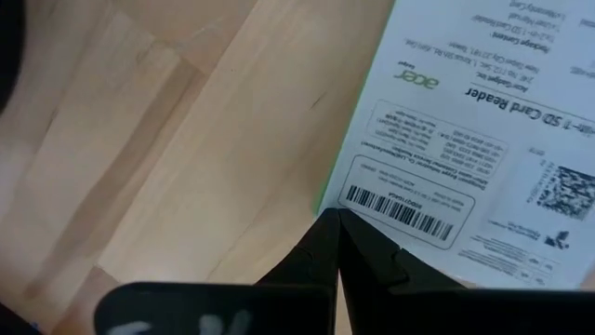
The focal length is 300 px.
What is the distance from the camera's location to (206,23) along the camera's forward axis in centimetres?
10.7

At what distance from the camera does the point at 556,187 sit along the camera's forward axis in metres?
0.092

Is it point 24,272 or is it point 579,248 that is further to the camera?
point 24,272

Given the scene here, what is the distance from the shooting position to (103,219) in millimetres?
130

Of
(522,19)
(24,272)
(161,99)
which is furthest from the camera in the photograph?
(24,272)

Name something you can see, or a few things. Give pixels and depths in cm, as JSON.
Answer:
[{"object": "barcode", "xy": [394, 209], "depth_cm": 10.3}]

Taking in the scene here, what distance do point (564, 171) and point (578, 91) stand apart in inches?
0.94

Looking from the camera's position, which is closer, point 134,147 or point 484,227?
point 484,227

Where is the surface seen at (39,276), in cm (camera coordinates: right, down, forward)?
(-12.4, 5.0, 14.2)

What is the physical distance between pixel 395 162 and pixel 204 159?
7.2 centimetres

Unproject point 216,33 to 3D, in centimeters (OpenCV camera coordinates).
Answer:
(-3.0, -4.9, 10.7)

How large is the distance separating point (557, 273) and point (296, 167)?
9.3 cm

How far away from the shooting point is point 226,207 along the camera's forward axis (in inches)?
4.79

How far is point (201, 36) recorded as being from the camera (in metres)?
0.108

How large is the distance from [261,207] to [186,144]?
39 millimetres

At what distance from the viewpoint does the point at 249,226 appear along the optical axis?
122 mm

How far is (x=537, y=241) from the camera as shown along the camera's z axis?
0.312 ft

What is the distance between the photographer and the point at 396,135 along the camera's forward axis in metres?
0.100
